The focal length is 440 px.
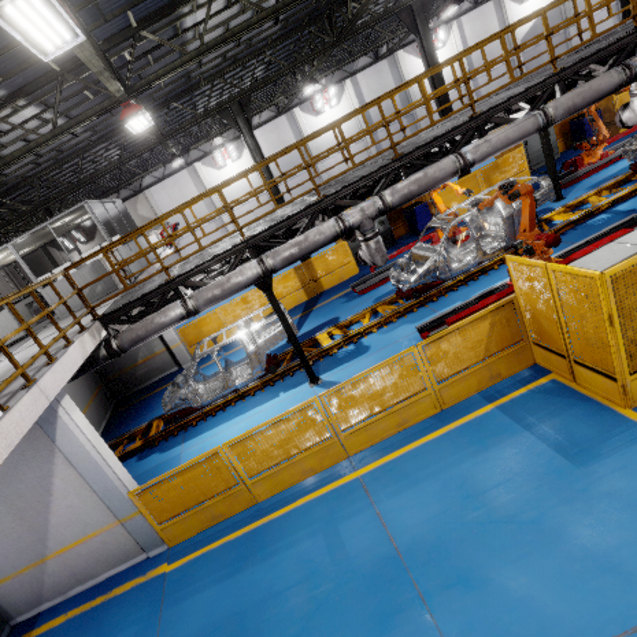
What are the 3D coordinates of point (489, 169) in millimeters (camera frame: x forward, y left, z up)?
(19327, -6818, 5929)

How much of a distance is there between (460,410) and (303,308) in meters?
10.4

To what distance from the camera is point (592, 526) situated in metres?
5.46

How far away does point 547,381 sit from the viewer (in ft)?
26.8

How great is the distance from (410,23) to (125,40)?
12.5m

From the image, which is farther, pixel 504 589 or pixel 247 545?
pixel 247 545

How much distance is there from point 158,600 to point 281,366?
7.75 meters

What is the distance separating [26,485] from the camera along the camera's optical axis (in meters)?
7.13

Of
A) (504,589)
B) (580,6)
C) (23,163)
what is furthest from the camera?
(580,6)

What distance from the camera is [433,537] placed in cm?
612

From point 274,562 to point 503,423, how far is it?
14.6 feet

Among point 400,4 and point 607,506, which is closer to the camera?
point 607,506

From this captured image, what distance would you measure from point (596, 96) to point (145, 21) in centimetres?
1000

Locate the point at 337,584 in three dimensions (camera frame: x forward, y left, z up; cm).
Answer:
(598, -26, -381)

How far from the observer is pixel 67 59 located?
376 inches

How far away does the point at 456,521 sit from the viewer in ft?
20.4

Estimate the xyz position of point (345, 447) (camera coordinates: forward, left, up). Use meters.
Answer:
(8.34, -0.50, -2.51)

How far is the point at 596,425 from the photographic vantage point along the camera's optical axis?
6.86 metres

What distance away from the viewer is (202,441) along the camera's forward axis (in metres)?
11.5

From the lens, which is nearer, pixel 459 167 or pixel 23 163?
pixel 459 167

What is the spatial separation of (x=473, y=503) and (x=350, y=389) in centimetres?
274

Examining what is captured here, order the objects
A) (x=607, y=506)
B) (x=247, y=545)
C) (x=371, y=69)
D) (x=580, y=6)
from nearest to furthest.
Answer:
(x=607, y=506) < (x=247, y=545) < (x=371, y=69) < (x=580, y=6)

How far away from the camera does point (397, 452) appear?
800 cm
